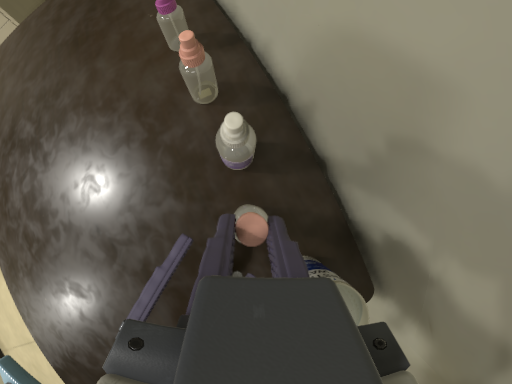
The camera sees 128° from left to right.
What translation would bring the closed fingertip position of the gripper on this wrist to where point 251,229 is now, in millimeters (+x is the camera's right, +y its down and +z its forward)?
(1, 0, -18)

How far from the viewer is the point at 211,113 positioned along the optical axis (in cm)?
26.7

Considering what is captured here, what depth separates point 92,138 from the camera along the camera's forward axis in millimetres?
257

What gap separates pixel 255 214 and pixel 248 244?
0.067ft

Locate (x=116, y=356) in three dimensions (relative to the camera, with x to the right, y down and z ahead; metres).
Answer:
(-0.035, 0.042, 0.040)

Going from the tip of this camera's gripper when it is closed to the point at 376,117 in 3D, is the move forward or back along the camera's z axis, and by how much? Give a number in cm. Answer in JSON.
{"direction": "back", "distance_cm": 2.3}

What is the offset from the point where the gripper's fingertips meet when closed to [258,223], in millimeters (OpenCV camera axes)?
(5, -4, -18)

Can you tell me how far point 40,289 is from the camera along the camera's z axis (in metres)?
0.238

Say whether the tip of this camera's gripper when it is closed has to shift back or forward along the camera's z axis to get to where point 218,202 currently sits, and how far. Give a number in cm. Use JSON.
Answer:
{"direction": "forward", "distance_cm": 9.6}

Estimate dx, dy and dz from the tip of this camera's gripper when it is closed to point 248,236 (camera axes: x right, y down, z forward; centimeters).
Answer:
(-0.1, 0.5, -1.9)

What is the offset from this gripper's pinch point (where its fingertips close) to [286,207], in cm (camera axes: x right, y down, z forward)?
(3.9, -0.6, 10.0)

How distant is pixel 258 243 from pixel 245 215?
2.0 centimetres

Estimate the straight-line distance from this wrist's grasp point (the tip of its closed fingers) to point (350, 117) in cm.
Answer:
12.1

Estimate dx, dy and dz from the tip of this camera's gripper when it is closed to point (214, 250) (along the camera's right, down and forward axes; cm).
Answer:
(-1.8, 0.6, -5.3)

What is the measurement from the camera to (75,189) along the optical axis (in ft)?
0.826

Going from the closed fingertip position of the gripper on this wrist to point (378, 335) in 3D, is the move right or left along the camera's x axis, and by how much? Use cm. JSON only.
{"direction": "right", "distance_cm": 4.0}

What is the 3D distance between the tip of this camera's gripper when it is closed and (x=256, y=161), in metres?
0.117

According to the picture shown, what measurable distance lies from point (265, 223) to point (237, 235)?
0.020 meters

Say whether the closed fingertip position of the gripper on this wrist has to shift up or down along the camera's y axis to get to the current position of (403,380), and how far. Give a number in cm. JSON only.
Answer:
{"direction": "down", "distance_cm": 2.3}

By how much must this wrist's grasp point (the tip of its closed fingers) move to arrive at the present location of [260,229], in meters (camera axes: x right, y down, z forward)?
(0.007, 0.000, -0.018)
